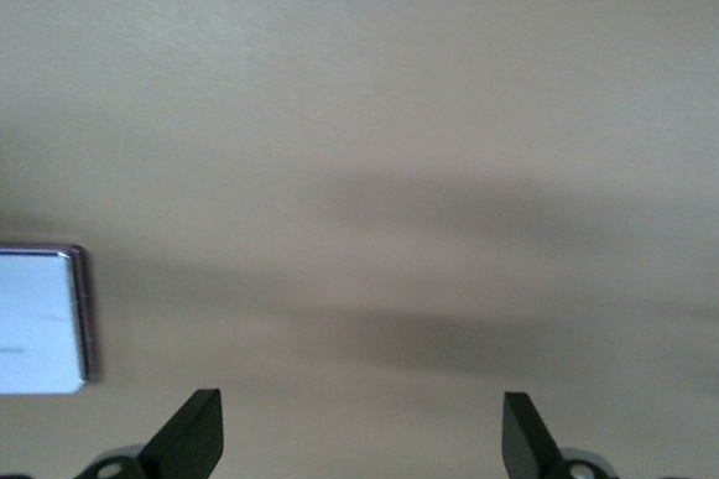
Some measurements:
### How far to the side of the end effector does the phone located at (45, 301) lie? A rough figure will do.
18 cm left.

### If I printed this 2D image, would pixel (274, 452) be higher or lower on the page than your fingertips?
Lower.

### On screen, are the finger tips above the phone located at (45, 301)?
No.

